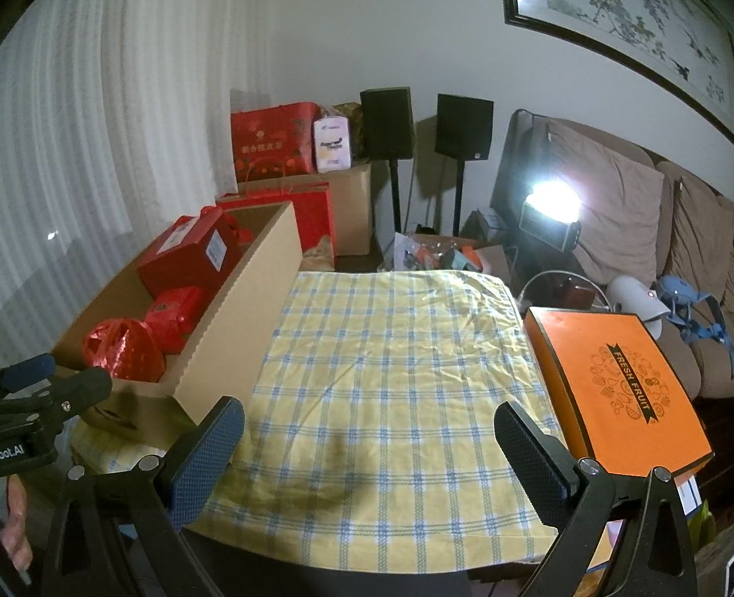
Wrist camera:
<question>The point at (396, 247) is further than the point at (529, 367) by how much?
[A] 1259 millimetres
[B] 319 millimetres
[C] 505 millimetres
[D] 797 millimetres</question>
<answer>C</answer>
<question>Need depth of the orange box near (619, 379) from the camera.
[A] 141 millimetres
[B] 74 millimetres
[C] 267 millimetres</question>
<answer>C</answer>
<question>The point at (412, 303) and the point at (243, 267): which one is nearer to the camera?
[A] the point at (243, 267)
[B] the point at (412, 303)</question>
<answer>A</answer>
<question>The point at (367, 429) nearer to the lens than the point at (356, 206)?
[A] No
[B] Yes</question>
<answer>B</answer>
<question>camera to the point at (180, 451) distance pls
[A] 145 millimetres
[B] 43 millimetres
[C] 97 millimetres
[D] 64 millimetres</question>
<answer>D</answer>
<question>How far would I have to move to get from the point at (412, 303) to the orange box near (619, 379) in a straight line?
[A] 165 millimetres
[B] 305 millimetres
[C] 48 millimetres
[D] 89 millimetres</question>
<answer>B</answer>
